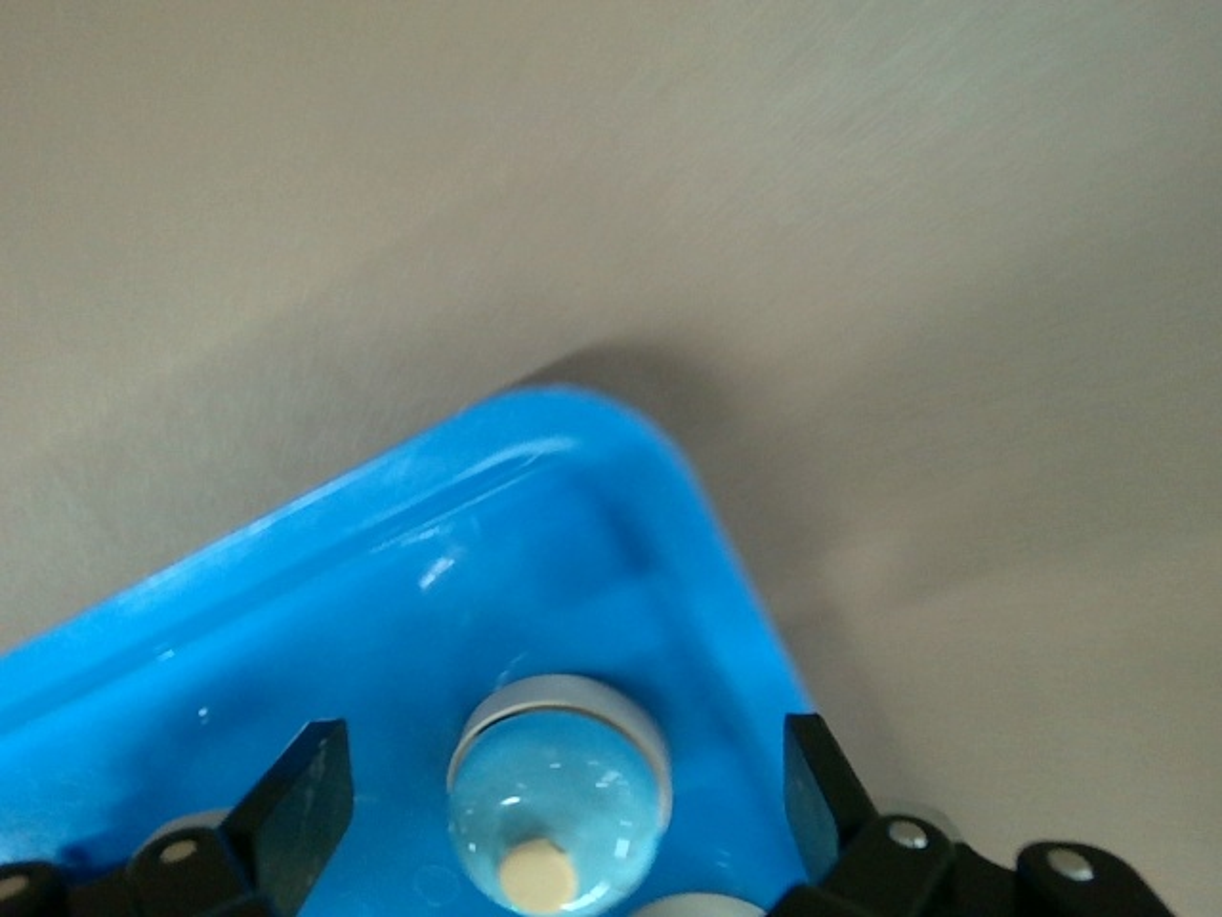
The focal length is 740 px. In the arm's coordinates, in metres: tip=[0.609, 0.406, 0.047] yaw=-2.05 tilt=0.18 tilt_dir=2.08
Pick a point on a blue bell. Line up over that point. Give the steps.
Blue bell: at (558, 784)
Spot straight below the gripper: (592, 627)
Error right in the picture ≈ -0.005 m
Error up in the picture ≈ -0.026 m
Picture right, in the arm's axes = (cos(yaw), sin(yaw)) = (cos(-2.05), sin(-2.05)) = (-0.461, -0.887)
Picture up, in the arm's axes = (-sin(yaw), cos(yaw)) = (0.887, -0.461)
Move = error right * picture right + error up * picture up = -0.005 * (-0.461, -0.887) + (-0.026) * (0.887, -0.461) = (-0.021, 0.016) m
New position = tip + move = (0.609, 0.406) + (-0.021, 0.016) = (0.588, 0.422) m
Distance to move = sqrt((-0.021)^2 + 0.016^2) = 0.026 m
Already lined up (within 0.02 m)? 0.026 >= 0.02, so no
